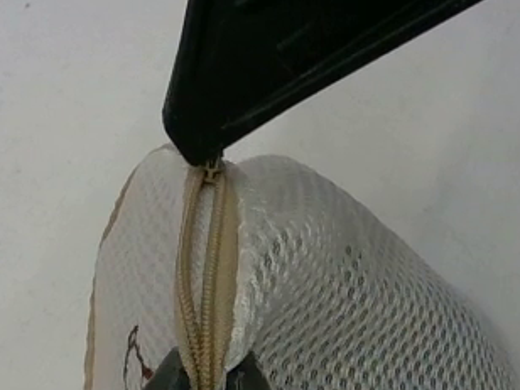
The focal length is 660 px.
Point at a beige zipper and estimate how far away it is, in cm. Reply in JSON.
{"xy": [203, 323], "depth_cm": 13.5}
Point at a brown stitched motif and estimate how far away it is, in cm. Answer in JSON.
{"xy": [132, 340], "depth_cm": 17.5}
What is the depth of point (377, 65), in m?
0.40
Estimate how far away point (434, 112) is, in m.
0.38
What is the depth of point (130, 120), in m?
0.41
